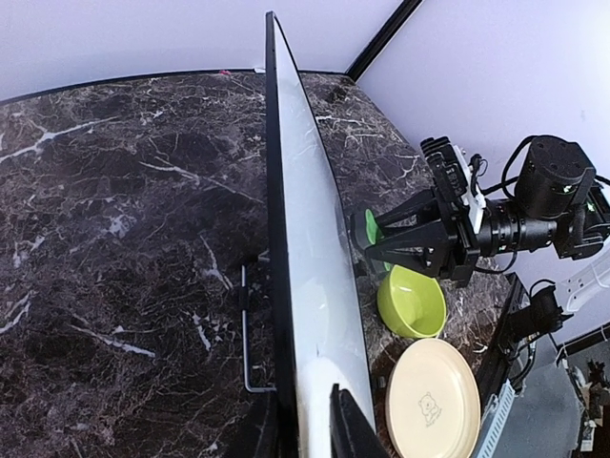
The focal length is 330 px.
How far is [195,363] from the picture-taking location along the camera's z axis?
0.286m

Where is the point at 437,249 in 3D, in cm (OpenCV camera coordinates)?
(12.8, 1.7, 28.0)

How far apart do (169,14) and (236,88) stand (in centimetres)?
18.4

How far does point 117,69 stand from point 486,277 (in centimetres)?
82.9

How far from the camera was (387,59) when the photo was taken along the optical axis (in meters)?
0.817

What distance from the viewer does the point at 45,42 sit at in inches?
11.64

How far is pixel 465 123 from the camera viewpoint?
72.8cm

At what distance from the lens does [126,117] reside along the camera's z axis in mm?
391

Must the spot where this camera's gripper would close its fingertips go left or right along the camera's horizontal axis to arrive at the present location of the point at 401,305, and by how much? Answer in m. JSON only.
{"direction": "right", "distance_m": 0.149}

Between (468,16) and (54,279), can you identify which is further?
(468,16)

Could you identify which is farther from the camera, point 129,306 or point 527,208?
point 129,306

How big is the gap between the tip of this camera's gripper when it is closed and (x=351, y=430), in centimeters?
2.9

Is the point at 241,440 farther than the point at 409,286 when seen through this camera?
No

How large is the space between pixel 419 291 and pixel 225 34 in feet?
1.785

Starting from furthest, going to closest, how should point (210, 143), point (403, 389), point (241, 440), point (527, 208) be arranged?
point (210, 143) → point (403, 389) → point (527, 208) → point (241, 440)

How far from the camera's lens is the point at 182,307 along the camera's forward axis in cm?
30.9

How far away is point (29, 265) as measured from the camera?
242mm

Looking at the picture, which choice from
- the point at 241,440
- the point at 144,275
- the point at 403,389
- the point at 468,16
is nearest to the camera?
the point at 241,440

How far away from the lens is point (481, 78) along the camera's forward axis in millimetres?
656

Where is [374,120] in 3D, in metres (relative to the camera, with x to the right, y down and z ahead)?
(0.187, -0.264, 0.744)

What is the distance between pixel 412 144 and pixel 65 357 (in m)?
0.894

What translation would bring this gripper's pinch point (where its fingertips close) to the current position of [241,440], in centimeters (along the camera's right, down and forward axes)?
(-1.5, -0.5, -2.8)

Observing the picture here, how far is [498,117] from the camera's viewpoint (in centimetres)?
66.3

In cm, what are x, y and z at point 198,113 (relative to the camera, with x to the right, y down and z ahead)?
(-14.9, -17.9, 46.3)

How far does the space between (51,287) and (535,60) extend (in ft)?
3.119

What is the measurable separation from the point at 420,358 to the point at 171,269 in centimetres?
34.0

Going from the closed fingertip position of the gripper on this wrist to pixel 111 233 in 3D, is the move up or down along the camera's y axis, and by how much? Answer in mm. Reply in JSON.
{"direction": "up", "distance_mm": 51}
